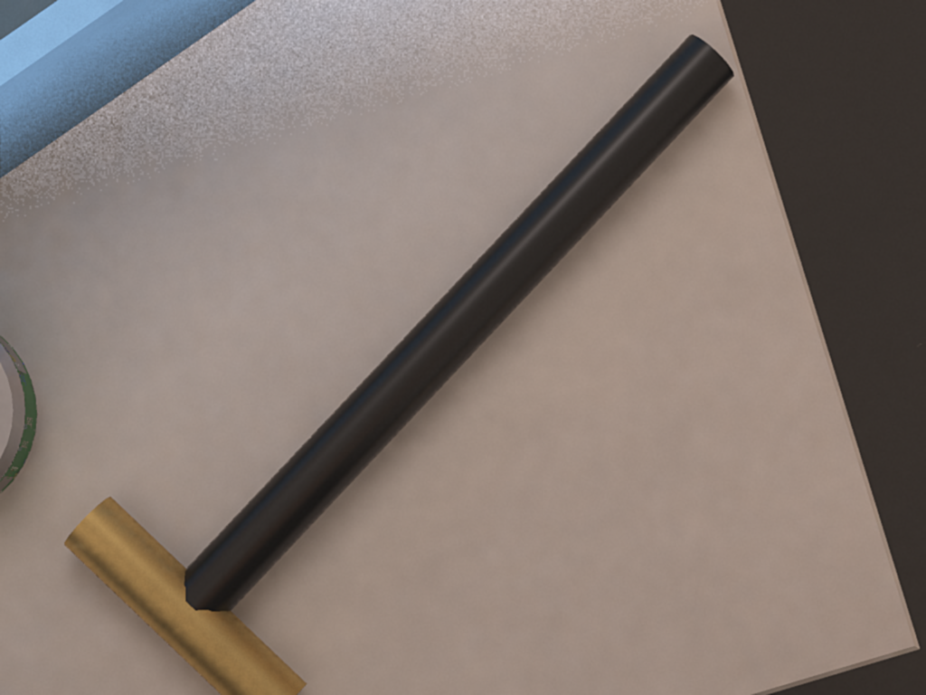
Q1. Quick check: how far is the surface at x=488, y=215 from the hammer near x=383, y=399? Measure in millimeters. Answer in JSON.
A1. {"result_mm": 92}

Q2. What distance is the surface at x=641, y=0 from the camera at? Measure in millimeters. Answer in JSON.
A2. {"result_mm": 1013}

Q3. What is the Euclidean distance between the surface at x=376, y=345 and the surface at x=628, y=47? Measure in millimeters. Answer in JSON.
A3. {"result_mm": 162}

